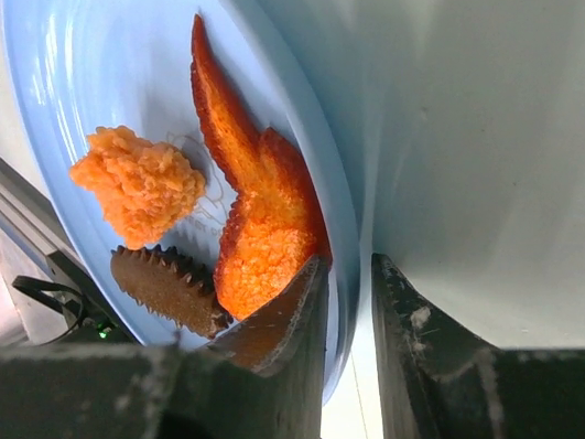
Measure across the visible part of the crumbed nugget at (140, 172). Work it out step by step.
True span ≈ 3.5 cm
Endpoints: (101, 208), (172, 144)
Span in the image = √((172 − 101)² + (208 − 144)²) = 96 px
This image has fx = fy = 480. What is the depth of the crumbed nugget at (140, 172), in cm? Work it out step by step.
Depth = focal length × true span ÷ span in the image = 480 × 3.5 ÷ 96 = 17.5 cm
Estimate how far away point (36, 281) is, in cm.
33.5
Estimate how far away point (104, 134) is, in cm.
16.4
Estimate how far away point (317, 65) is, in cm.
13.5
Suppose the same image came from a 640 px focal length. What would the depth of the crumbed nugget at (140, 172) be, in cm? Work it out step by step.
Depth = focal length × true span ÷ span in the image = 640 × 3.5 ÷ 96 = 23.3 cm
